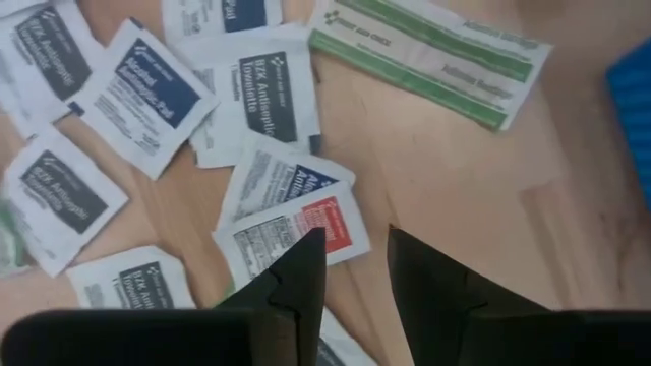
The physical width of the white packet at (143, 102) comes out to 0.05 metres.
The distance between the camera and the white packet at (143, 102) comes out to 0.14 metres.
